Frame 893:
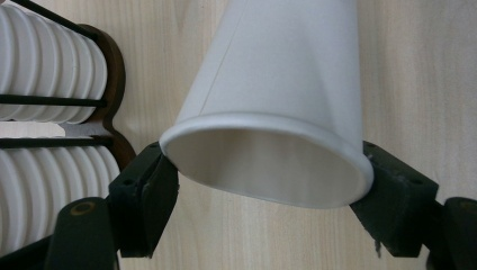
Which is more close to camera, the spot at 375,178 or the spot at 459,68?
The spot at 375,178 is in front.

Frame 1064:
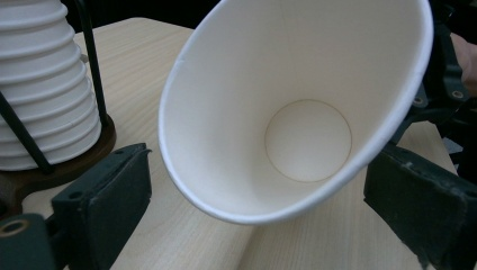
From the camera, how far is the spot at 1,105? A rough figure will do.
Roughly 14 centimetres from the viewpoint.

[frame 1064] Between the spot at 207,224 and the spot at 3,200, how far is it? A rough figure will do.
roughly 14 centimetres

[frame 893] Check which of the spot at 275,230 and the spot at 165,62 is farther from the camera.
The more distant is the spot at 165,62.

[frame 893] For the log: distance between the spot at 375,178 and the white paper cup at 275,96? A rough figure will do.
Best guess: 4 centimetres.

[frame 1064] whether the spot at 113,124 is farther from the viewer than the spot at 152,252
yep

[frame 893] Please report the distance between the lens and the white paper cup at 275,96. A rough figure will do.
I'd estimate 5 centimetres.

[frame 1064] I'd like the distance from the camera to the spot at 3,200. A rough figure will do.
I'd estimate 16 centimetres.

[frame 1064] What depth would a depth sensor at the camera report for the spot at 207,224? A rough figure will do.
Its depth is about 18 centimetres.

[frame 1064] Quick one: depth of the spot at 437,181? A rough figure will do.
The spot at 437,181 sits about 6 centimetres away.

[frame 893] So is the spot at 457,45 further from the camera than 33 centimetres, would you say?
nope

